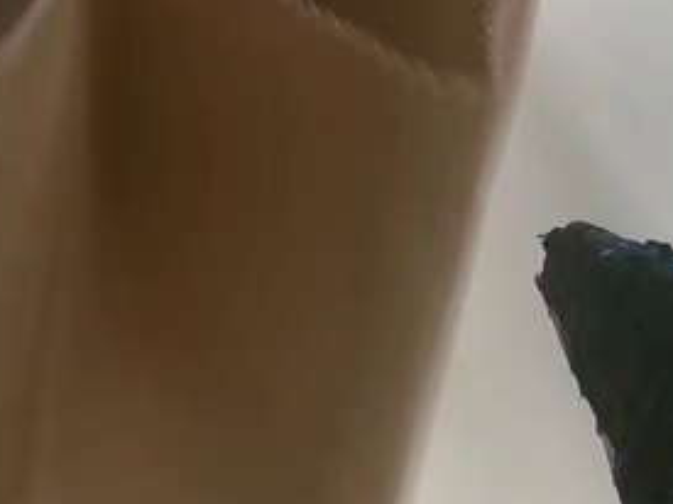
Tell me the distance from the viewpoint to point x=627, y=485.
about 0.093 m

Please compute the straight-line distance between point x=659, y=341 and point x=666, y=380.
about 0.003 m

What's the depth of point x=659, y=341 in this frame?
about 0.087 m

